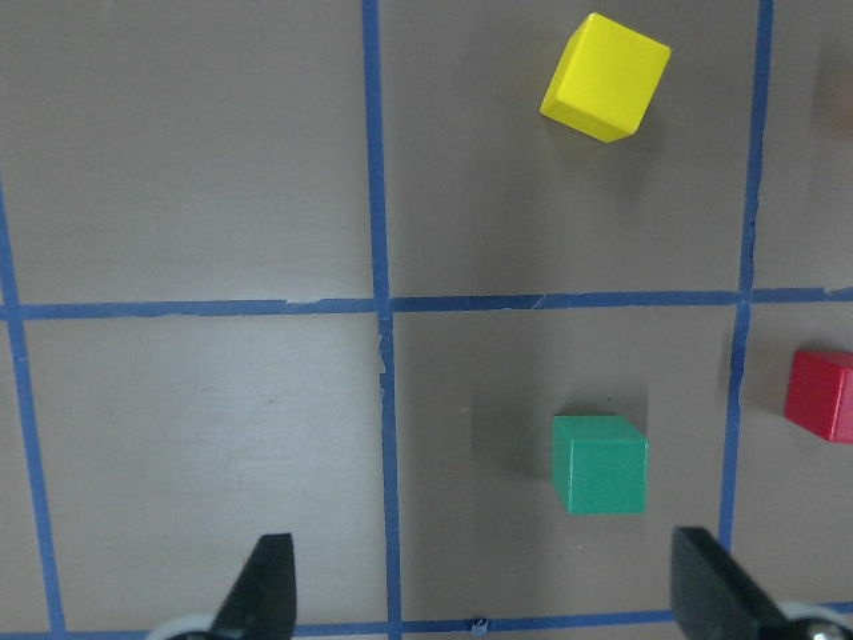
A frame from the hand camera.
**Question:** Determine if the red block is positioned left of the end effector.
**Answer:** No

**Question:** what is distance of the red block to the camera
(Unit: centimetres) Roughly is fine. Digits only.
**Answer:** 40

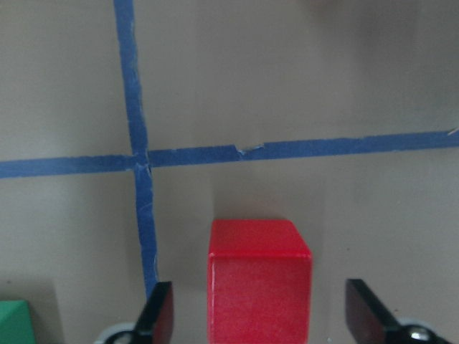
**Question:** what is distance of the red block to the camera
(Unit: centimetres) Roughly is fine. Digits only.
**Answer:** 16

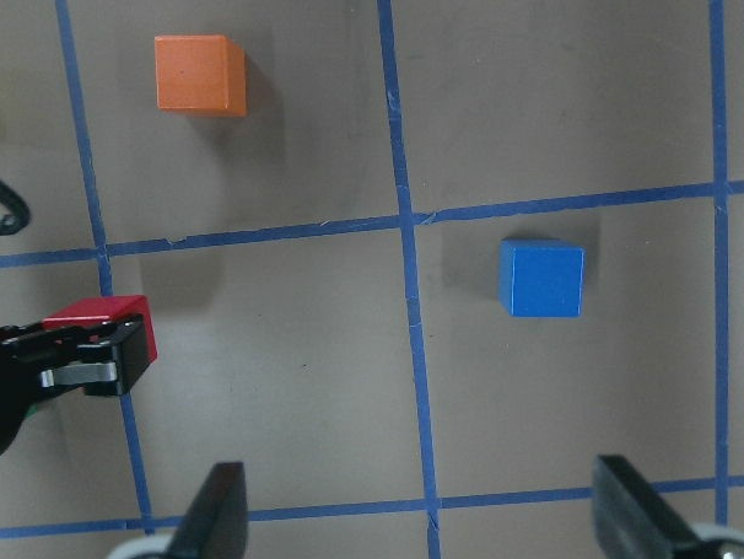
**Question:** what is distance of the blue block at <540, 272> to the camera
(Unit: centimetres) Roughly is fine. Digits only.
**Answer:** 39

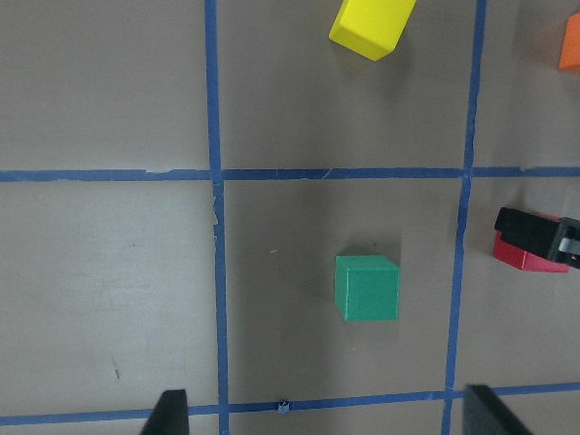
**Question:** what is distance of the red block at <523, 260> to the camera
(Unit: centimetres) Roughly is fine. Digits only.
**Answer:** 41

